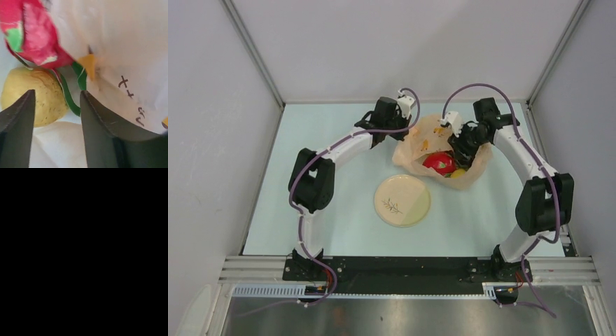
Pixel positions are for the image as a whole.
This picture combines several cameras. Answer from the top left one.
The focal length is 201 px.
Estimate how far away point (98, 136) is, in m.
0.080
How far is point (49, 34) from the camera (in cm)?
17.9
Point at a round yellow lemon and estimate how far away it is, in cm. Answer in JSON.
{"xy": [44, 82], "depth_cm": 22.7}
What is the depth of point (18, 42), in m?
0.184
